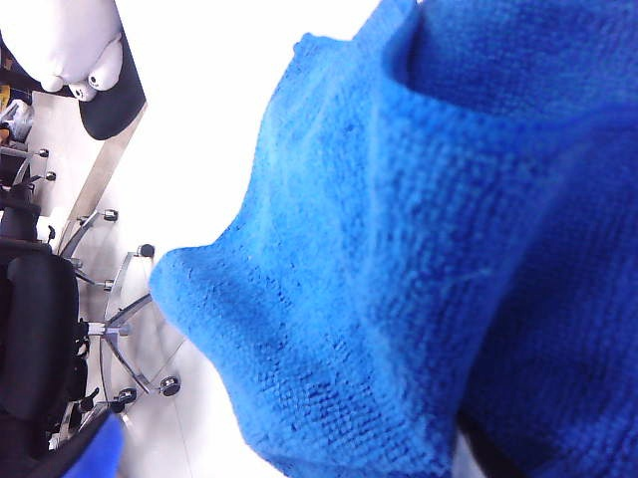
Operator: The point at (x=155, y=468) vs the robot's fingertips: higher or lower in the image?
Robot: lower
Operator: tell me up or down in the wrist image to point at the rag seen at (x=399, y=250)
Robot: up
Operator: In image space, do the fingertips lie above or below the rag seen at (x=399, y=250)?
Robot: below
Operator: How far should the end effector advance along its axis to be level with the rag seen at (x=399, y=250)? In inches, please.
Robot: roughly 0.8 inches
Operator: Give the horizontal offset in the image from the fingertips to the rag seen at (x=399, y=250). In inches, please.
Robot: 1.0 inches to the right
